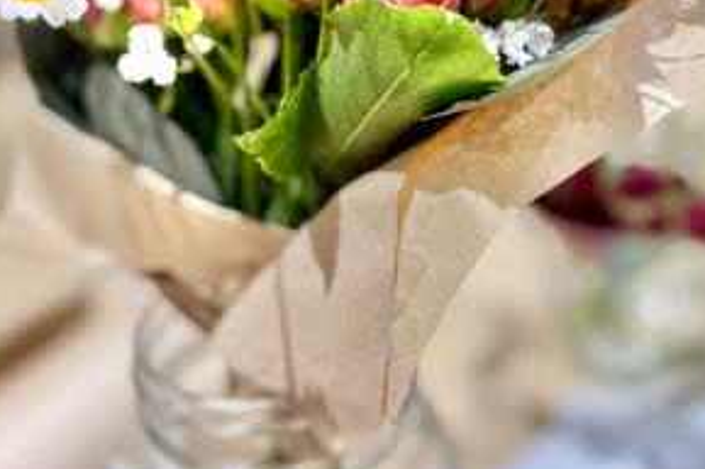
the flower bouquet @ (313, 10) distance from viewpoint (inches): 16
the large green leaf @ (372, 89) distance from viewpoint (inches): 15
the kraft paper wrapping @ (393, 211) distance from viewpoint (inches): 15
